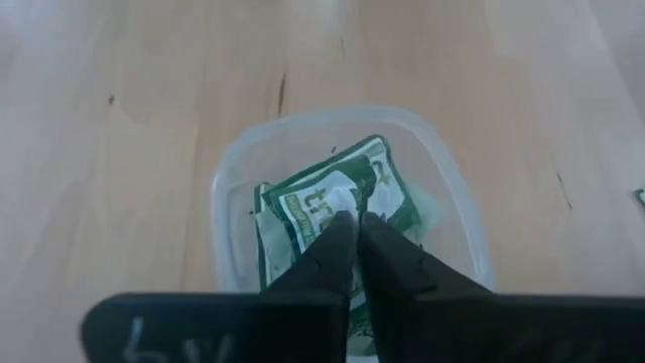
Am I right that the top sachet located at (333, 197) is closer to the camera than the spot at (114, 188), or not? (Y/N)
Y

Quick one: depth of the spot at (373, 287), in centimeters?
Around 8 centimeters

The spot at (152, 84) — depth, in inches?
Around 7 inches

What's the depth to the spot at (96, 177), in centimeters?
Around 15 centimeters

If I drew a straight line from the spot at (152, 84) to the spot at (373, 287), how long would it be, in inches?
Around 6 inches

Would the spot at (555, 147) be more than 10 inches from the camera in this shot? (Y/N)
N

